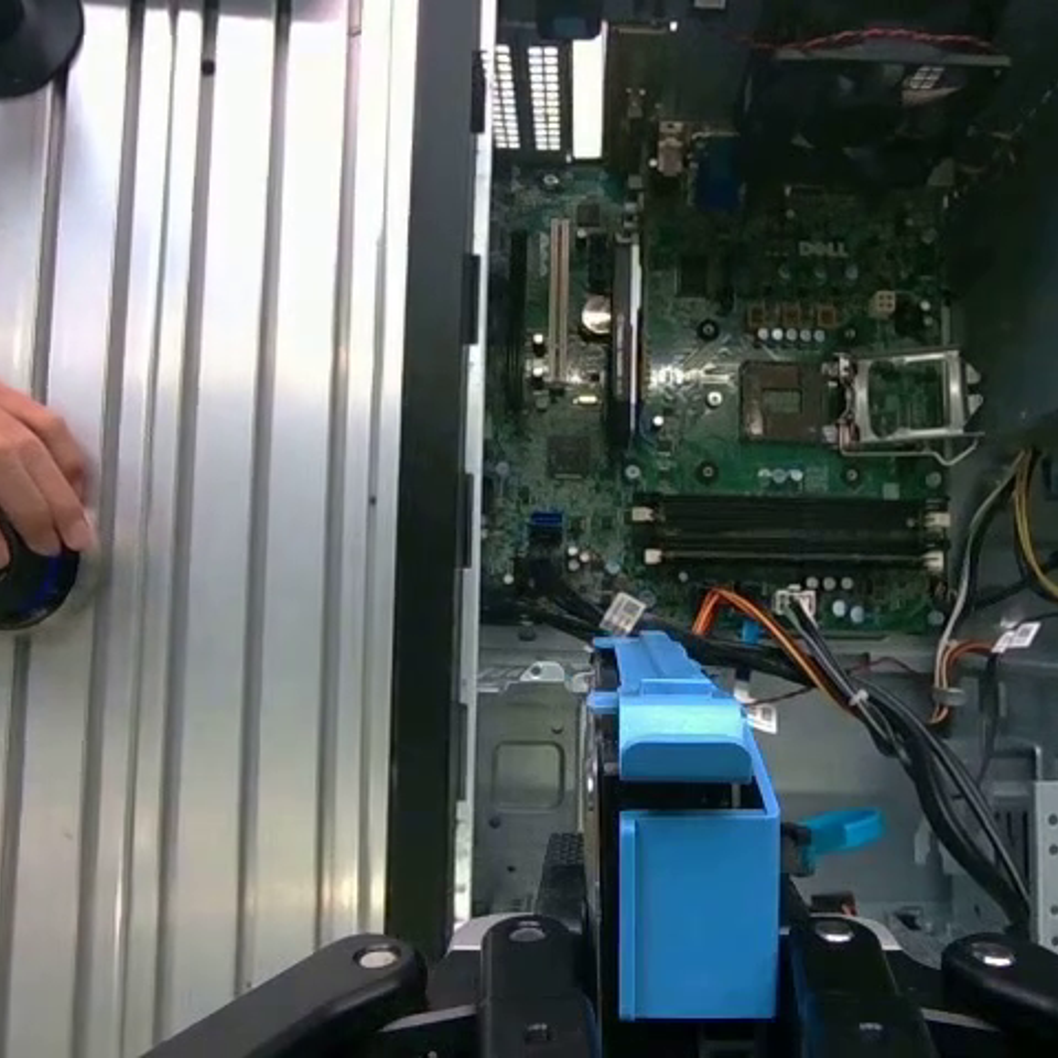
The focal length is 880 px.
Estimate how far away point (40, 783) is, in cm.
44.3
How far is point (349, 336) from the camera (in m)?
0.47
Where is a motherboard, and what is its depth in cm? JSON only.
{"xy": [693, 435], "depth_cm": 45.2}
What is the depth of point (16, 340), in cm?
46.4
